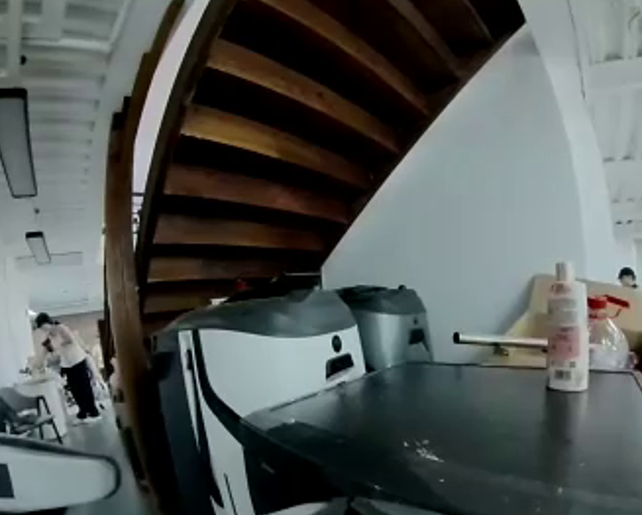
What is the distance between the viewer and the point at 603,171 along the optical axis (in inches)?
68.07

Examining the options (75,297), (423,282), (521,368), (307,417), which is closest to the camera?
(307,417)

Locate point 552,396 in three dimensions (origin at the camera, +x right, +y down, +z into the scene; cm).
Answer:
(38.0, 20.0, 36.4)

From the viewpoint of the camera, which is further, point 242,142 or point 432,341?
point 432,341

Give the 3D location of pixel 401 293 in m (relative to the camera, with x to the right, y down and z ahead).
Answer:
(0.393, 0.167, 1.428)

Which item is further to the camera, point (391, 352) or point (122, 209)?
point (122, 209)

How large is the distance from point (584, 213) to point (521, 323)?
705 millimetres

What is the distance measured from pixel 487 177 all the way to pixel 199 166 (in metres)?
1.463

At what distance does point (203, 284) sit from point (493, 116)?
2.007 meters

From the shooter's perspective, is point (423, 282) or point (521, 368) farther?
point (423, 282)

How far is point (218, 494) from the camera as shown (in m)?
0.697

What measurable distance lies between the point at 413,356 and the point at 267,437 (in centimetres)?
112.8

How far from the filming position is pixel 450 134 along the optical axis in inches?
66.23

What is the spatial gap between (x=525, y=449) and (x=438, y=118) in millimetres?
1887

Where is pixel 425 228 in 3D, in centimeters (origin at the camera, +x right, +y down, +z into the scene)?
(60.5, -18.6, 174.6)

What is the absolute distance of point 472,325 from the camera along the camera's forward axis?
151.3 centimetres

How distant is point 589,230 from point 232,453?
184.9 centimetres

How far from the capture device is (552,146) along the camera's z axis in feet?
4.397

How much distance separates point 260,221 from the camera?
188.8 centimetres

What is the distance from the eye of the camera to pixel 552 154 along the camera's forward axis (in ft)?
4.384

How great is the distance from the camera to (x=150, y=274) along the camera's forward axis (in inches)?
63.93

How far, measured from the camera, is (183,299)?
6.216 ft

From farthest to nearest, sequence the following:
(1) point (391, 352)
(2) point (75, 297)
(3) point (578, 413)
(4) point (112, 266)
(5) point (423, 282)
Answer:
(2) point (75, 297), (5) point (423, 282), (4) point (112, 266), (1) point (391, 352), (3) point (578, 413)
